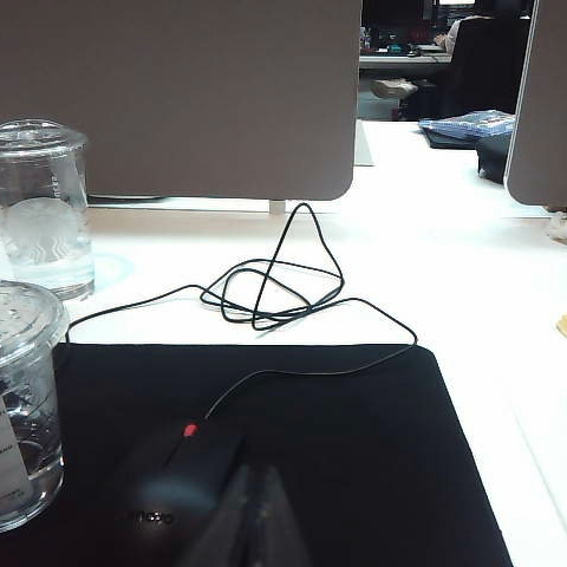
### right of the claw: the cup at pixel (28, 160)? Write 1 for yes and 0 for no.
0

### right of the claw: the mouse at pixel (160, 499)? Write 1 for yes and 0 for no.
0

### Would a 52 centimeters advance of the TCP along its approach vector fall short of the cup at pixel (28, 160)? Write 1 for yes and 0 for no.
0

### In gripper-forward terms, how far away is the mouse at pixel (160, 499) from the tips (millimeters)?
103 millimeters.

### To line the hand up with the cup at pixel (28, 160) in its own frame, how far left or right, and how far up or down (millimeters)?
Left 219 millimeters / down 58 millimeters.

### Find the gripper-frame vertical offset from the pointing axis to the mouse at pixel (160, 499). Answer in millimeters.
Down 143 millimeters.

